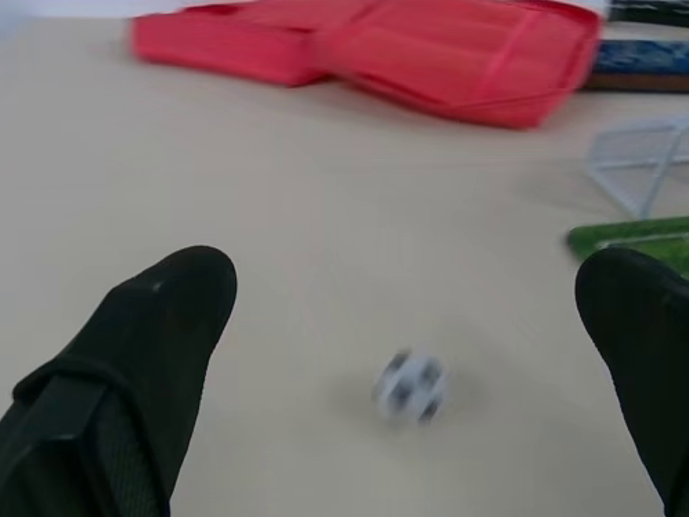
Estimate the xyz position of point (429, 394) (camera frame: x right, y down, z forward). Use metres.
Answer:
(0.028, 0.044, 0.176)

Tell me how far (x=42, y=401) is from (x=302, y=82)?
43.3 cm

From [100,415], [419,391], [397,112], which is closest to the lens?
[100,415]

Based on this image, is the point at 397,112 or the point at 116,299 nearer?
the point at 116,299

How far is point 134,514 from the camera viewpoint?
0.07 meters

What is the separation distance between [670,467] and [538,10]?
587 mm

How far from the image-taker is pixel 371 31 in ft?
1.62

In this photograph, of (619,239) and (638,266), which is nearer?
(638,266)

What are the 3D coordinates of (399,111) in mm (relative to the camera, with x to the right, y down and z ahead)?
(42, -113, 413)

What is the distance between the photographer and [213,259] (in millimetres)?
98

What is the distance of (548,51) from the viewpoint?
1.467 ft

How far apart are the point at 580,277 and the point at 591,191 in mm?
232

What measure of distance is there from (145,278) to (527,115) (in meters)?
0.35

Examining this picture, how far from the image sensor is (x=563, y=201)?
299 mm

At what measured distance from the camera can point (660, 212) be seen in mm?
293

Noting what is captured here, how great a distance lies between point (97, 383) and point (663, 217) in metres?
0.30

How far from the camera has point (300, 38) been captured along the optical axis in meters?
0.49

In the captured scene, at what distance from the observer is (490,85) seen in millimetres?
396

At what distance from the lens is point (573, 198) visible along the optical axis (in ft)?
0.99

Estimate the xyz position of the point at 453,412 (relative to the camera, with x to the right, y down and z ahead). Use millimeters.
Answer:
(35, 50, 177)

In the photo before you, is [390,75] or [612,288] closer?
[612,288]

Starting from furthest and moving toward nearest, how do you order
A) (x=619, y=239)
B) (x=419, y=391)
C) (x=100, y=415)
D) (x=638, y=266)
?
1. (x=619, y=239)
2. (x=419, y=391)
3. (x=638, y=266)
4. (x=100, y=415)
